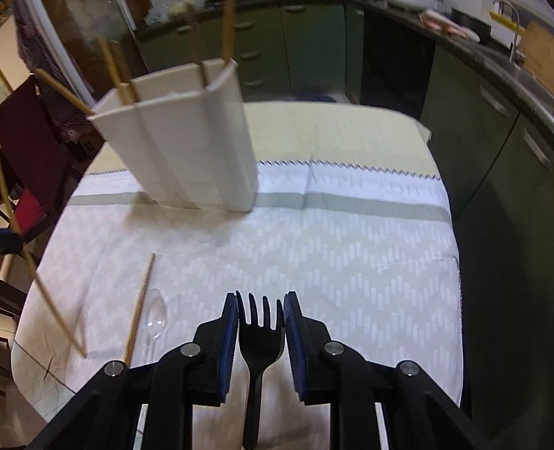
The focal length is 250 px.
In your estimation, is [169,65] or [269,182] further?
[169,65]

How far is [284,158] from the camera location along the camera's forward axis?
0.327m

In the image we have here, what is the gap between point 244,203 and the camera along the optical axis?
0.889ft

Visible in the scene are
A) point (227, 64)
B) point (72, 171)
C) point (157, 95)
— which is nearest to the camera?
point (227, 64)

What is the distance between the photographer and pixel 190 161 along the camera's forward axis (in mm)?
217

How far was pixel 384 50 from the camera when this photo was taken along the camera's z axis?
905mm

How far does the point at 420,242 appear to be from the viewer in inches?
9.52

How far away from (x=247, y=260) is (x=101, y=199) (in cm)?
28.0

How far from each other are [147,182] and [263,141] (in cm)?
17.4

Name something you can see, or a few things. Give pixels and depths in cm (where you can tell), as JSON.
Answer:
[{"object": "clear plastic spoon", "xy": [157, 312]}, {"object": "black plastic fork", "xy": [259, 351], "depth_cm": 11.8}, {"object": "holder", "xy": [186, 147], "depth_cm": 20.0}]

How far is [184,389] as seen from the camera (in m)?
0.057

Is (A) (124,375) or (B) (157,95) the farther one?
(B) (157,95)

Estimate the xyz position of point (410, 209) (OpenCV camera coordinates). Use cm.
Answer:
(15.6, -2.0, 26.5)

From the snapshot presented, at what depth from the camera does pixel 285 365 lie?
7.65 inches

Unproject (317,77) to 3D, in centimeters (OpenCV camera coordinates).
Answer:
(30.2, -104.1, 154.1)

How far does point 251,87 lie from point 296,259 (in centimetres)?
166.7

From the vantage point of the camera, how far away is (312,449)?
5.86 inches

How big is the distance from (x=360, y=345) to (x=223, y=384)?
170mm
